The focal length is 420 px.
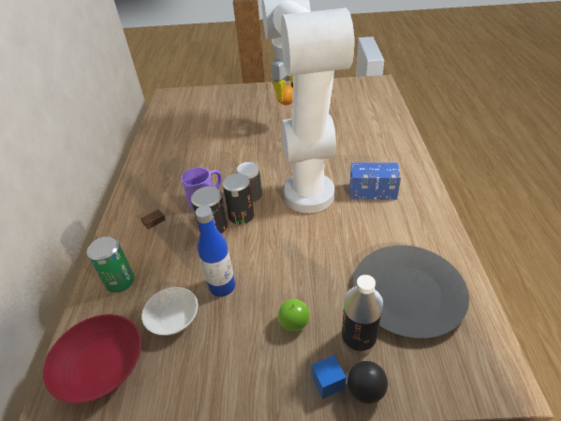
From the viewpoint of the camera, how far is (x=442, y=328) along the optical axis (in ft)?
2.692

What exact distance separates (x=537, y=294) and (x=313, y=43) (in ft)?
5.937

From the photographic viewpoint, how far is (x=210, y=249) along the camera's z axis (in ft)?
2.718

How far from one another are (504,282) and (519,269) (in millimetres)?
126

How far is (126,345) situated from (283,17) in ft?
2.271

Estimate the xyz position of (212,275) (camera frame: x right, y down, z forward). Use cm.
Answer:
(-14.2, 13.4, 87.7)

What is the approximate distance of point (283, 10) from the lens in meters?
0.960

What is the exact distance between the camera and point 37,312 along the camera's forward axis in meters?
0.932

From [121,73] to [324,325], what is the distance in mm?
1150

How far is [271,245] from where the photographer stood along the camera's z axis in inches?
40.58

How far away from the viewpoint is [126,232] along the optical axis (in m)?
1.093

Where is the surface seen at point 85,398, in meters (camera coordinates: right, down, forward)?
(-0.347, 0.336, 0.756)

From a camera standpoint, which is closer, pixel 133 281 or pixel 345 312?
pixel 345 312

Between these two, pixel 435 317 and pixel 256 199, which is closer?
pixel 435 317

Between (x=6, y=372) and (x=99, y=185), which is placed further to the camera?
(x=99, y=185)

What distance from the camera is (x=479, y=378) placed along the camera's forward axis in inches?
30.07

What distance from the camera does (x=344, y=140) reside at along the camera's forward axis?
4.392ft
